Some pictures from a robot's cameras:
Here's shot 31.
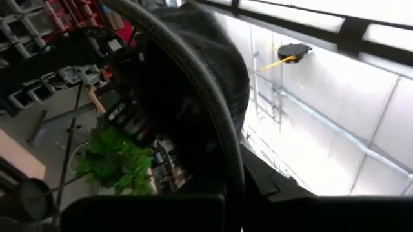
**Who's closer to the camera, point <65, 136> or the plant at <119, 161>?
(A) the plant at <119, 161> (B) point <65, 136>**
(A)

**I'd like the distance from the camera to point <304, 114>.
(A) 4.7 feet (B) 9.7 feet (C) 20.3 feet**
(B)

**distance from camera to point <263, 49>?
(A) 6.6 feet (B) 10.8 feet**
(B)

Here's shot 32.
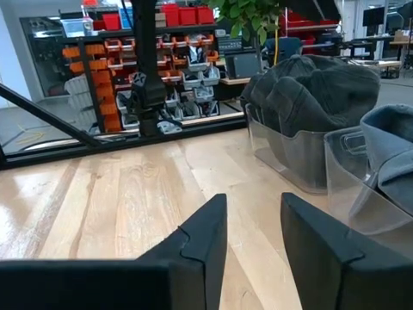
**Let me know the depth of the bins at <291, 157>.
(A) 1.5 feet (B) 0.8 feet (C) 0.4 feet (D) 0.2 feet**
(A)

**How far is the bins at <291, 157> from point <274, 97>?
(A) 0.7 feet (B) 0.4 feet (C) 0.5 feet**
(B)

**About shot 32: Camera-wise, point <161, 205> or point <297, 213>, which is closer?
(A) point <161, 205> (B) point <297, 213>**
(B)

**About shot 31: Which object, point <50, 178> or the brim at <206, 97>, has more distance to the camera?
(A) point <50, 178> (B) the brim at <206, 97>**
(A)

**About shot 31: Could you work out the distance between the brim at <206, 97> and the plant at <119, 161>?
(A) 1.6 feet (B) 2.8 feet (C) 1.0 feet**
(A)

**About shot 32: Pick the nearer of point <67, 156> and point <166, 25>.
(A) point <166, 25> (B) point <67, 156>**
(B)

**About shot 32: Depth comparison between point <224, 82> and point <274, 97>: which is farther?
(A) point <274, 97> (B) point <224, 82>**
(B)

